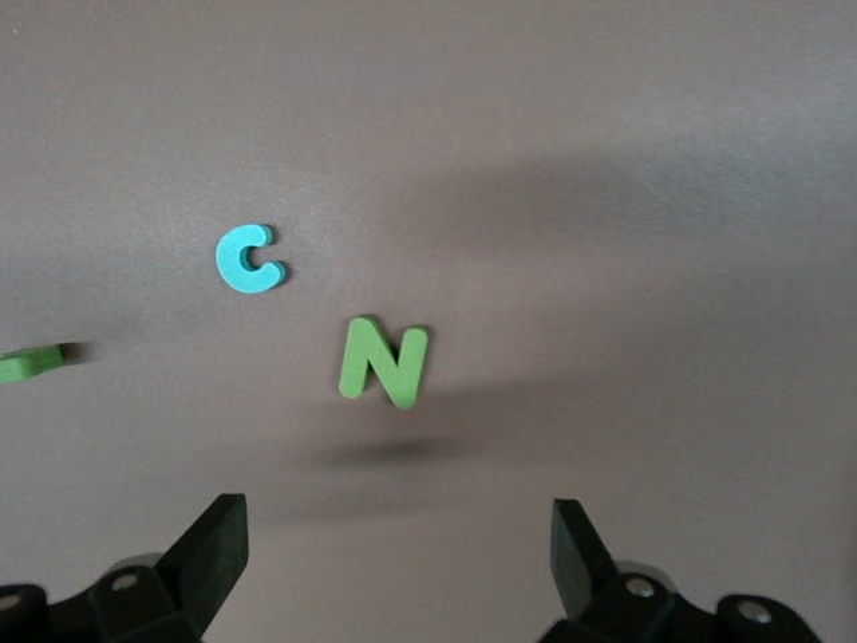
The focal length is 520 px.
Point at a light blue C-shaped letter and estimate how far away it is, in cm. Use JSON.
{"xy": [248, 280], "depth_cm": 19.1}
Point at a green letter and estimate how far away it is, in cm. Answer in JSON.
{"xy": [367, 347], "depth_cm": 19.5}
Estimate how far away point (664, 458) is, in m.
0.21
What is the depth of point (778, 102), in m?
0.18
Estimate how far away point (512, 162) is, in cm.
18.9
